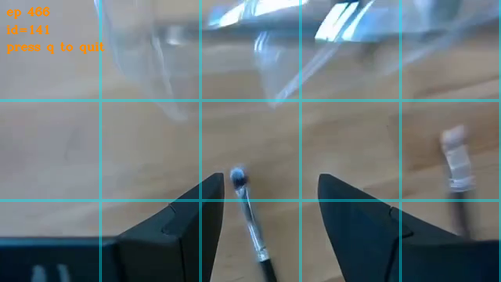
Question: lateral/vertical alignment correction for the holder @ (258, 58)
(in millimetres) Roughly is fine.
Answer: The move is 7 millimeters to the left and 52 millimeters up.

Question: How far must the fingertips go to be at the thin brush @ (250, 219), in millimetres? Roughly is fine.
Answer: The gap is 38 millimeters.

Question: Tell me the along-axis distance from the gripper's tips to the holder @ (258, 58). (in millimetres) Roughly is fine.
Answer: Roughly 54 millimeters ahead of the tips.

